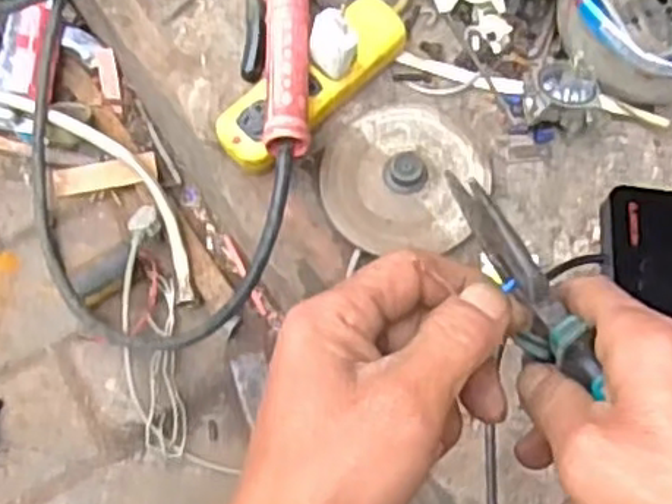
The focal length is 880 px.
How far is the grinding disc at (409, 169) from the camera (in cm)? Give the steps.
Endpoints: (318, 179), (492, 179)
Real size ~ 15.0 cm
Size in the image = 492 - 318 = 174 px
Depth = focal length * real size / size in the image = 880 * 15.0 / 174 = 75.9 cm
